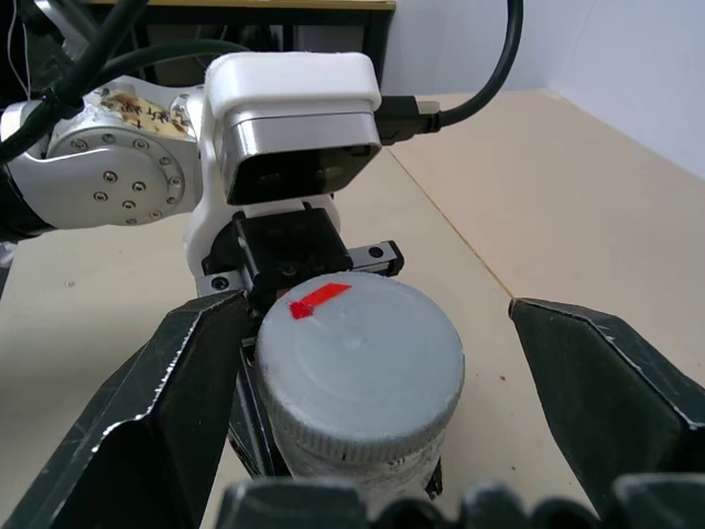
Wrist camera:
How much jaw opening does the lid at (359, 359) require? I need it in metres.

roughly 0.044 m

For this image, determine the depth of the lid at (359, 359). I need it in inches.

Approximately 3.6 in.

